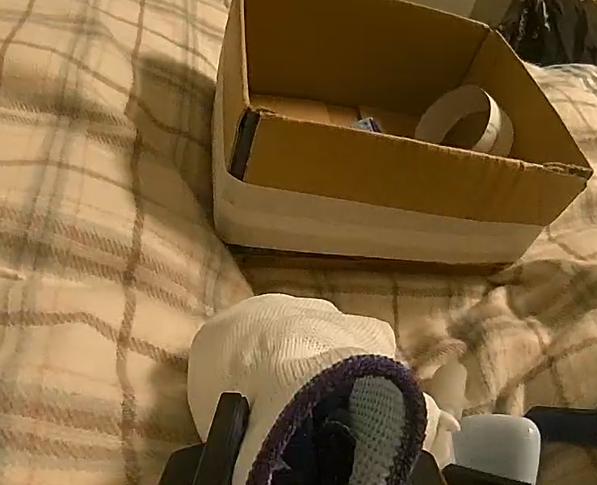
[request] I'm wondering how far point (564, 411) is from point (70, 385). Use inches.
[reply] 8.9 in
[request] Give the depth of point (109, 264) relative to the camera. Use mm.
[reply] 205 mm
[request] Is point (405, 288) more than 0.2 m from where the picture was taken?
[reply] yes
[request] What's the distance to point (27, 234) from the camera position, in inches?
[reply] 7.4 in
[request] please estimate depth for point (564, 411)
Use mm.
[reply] 216 mm
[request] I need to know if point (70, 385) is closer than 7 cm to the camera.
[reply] no
